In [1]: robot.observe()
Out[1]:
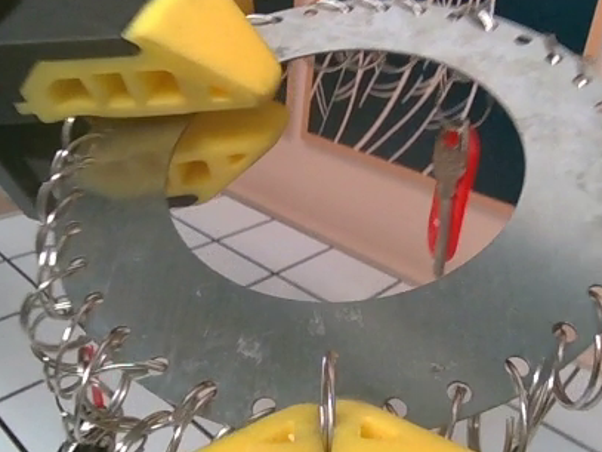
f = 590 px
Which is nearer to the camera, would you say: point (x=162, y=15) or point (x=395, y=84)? point (x=162, y=15)
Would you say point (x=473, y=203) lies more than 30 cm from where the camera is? yes
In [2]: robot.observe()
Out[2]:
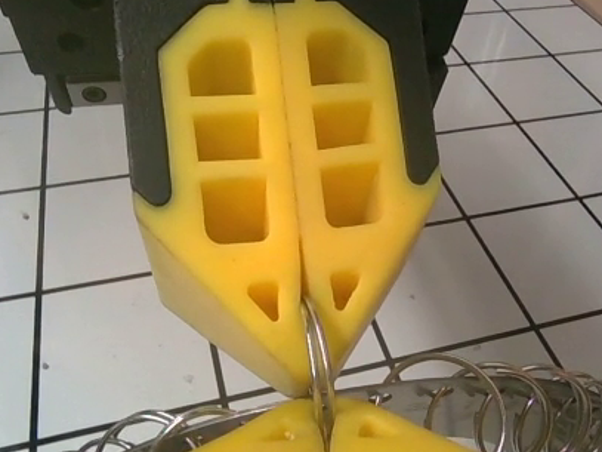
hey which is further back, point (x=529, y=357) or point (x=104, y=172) point (x=104, y=172)
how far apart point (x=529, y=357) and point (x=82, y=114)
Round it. 40 cm
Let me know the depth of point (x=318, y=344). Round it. 9 cm
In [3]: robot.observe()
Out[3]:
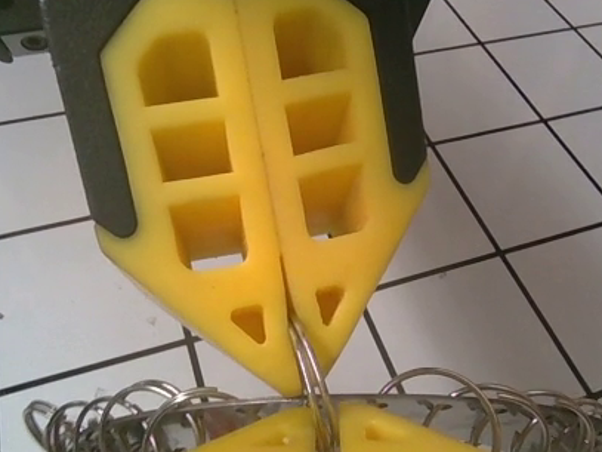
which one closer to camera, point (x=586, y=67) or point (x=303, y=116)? point (x=303, y=116)
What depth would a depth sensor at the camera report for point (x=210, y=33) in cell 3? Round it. 8 cm
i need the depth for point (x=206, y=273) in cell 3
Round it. 9 cm
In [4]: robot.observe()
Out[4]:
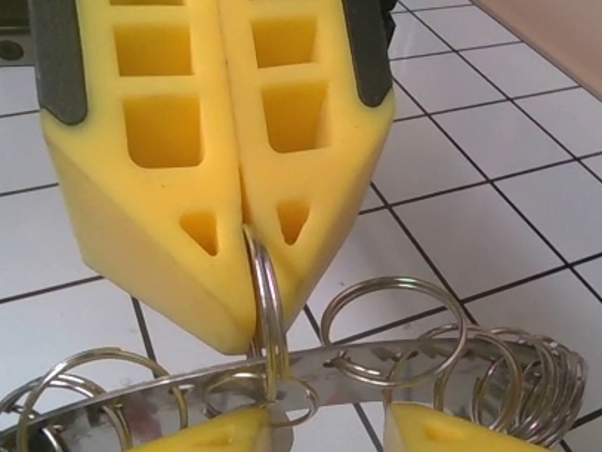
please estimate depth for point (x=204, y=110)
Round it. 8 cm
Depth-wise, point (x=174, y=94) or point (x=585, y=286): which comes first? point (x=174, y=94)
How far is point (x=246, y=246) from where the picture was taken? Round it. 8 cm
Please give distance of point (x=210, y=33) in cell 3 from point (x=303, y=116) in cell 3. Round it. 2 cm
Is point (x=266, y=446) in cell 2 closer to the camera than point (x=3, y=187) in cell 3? yes
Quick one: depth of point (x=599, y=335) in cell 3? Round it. 34 cm
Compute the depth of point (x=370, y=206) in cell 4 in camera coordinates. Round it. 45 cm
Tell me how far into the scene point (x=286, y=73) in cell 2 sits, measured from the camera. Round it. 10 cm
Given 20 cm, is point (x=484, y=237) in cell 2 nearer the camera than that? no
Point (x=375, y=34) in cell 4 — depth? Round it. 9 cm
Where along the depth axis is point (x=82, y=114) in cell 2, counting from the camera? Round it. 50 cm
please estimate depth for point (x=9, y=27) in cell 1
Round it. 14 cm
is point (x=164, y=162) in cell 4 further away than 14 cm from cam no
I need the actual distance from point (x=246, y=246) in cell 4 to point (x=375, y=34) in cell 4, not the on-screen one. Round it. 4 cm
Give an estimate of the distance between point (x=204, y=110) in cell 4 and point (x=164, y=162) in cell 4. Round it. 1 cm
